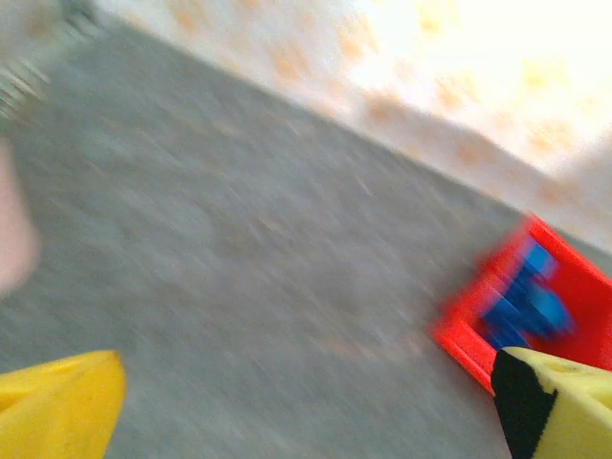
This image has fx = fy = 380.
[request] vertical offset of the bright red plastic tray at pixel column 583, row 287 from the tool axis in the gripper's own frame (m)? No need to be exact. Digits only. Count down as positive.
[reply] 0.15
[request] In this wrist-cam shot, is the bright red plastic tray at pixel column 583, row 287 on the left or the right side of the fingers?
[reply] right
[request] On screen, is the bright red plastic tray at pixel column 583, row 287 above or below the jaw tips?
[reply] above
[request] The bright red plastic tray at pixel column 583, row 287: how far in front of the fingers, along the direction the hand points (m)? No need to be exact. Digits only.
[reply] 0.26
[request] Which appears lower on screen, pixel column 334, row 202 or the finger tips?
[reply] the finger tips
